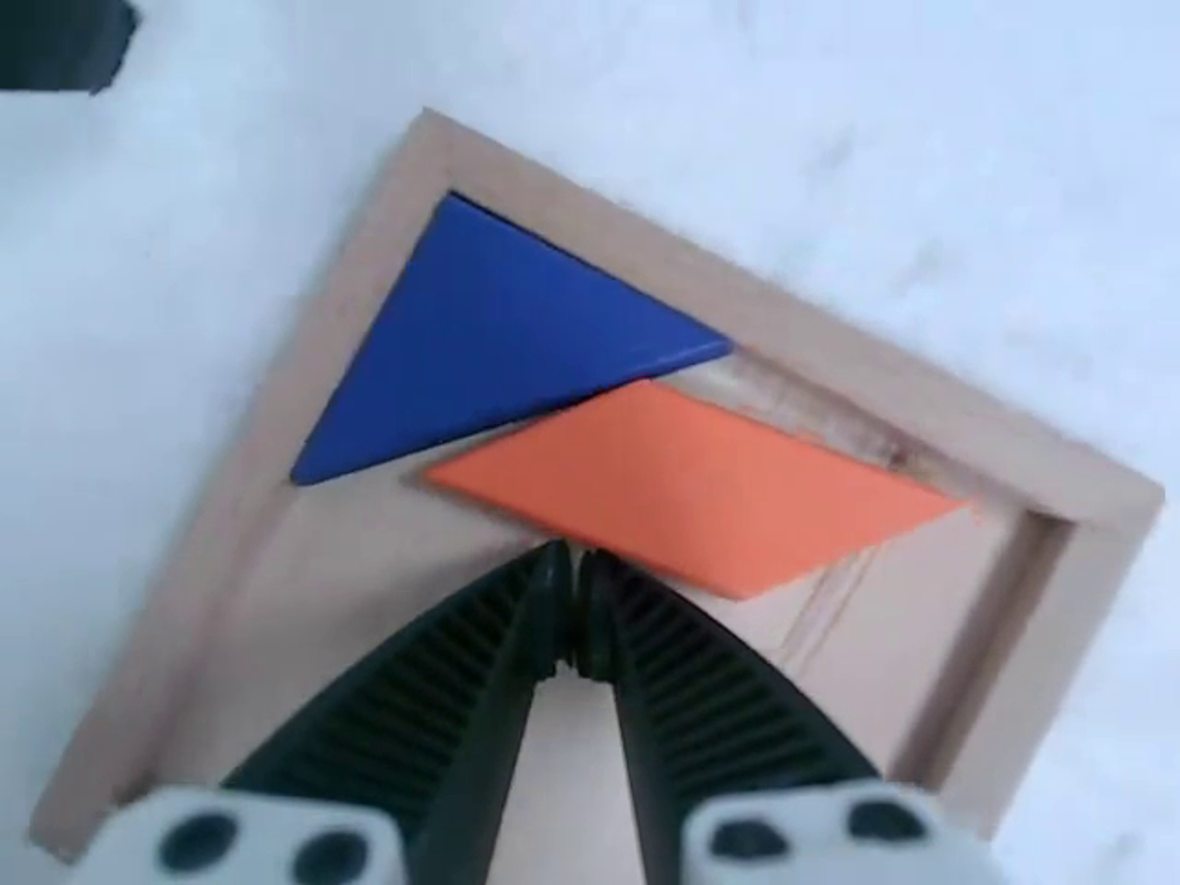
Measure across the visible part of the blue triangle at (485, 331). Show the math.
Real span ≈ 3.4 cm
Edges: (444, 199), (513, 419)
Span in pixels = √((513 − 444)² + (419 − 199)²) = 231 px
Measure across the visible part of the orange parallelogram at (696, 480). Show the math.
Real span ≈ 2.5 cm
Edges: (662, 571), (723, 410)
Span in pixels = √((723 − 662)² + (571 − 410)²) = 172 px
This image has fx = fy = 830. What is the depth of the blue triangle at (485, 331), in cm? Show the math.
Distance from the camera = focal length × real span ÷ span in pixels = 830 × 3.4 ÷ 231 = 12.2 cm
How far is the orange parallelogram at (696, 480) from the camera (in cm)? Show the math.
Distance from the camera = focal length × real span ÷ span in pixels = 830 × 2.5 ÷ 172 = 12.1 cm
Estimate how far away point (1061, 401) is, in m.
0.125
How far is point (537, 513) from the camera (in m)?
0.120
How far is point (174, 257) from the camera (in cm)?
13.0
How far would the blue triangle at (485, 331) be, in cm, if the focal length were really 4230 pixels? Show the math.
Distance from the camera = focal length × real span ÷ span in pixels = 4230 × 3.4 ÷ 231 = 62.3 cm
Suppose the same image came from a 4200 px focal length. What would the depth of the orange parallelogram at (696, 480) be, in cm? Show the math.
Distance from the camera = focal length × real span ÷ span in pixels = 4200 × 2.5 ÷ 172 = 61.0 cm
